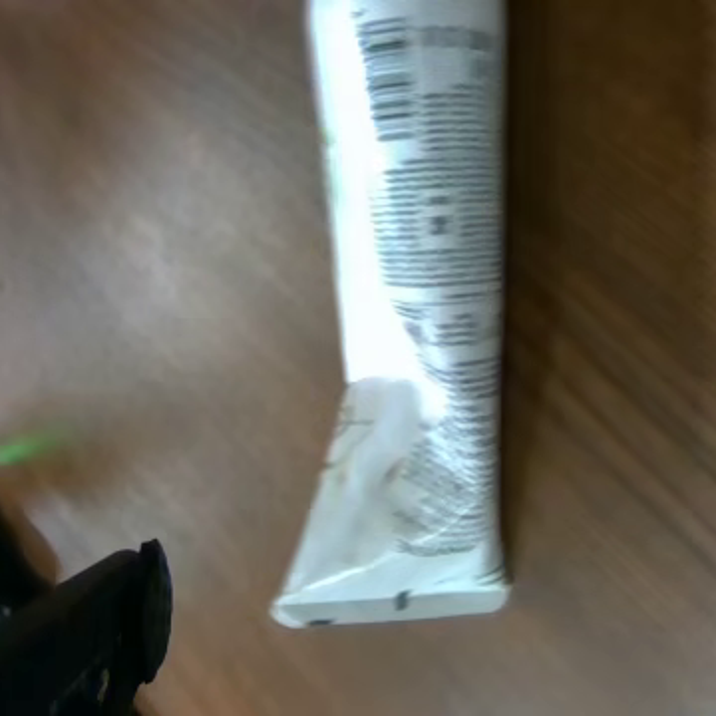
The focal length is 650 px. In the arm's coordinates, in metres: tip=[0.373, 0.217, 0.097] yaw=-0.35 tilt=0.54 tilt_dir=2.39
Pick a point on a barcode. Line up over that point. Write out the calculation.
Barcode: at (382, 36)
Where the gripper would land: (611, 406)
Gap right in the picture ~ -0.045 m
Gap up in the picture ~ 0.092 m
Picture right, in the arm's axes = (cos(yaw), sin(yaw)) = (cos(-0.35), sin(-0.35)) = (0.939, -0.343)
Picture up, in the arm's axes = (-sin(yaw), cos(yaw)) = (0.343, 0.939)
Move = gap right * picture right + gap up * picture up = -0.045 * (0.939, -0.343) + 0.092 * (0.343, 0.939) = (-0.011, 0.102) m
New position = tip + move = (0.373, 0.217) + (-0.011, 0.102) = (0.362, 0.319) m
Distance to move = sqrt((-0.011)**2 + 0.102**2) = 0.103 m
Lined up before moving (within 0.02 m)? 0.103 >= 0.02, so no
